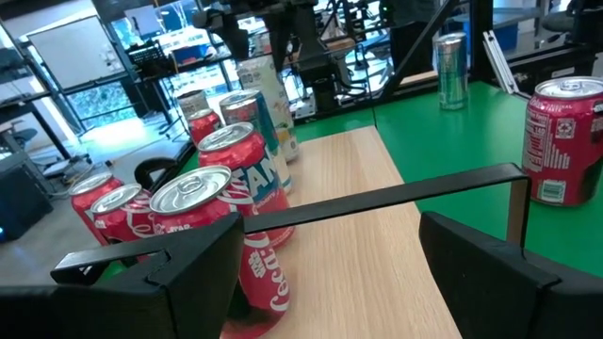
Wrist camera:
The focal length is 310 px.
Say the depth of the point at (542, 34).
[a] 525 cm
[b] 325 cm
[b]

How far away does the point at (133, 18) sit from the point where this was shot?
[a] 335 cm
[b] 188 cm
[a]

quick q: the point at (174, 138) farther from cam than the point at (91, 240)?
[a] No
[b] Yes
[b]

